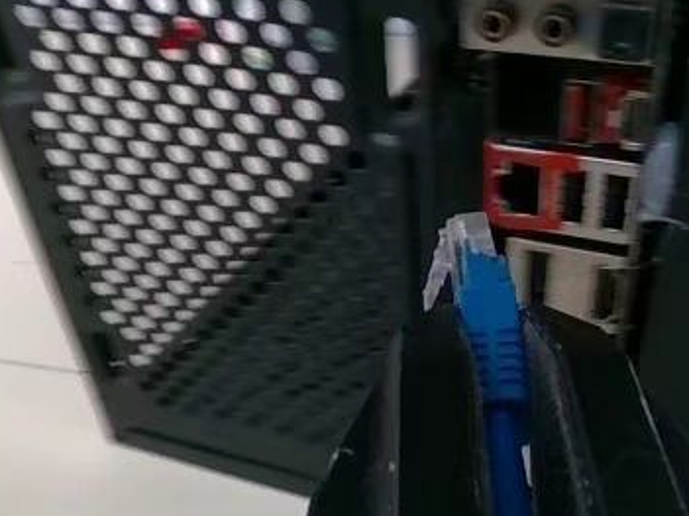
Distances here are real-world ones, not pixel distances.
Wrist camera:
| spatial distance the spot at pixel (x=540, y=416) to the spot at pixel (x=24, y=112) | 170 millimeters. |
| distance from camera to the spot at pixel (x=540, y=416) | 76 millimeters. |
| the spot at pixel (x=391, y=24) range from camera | 149 millimeters. |
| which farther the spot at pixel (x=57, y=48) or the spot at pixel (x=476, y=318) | The spot at pixel (x=57, y=48). |
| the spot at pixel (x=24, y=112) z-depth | 203 millimeters. |
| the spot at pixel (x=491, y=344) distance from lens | 89 millimeters. |
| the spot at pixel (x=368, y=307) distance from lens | 197 millimeters. |
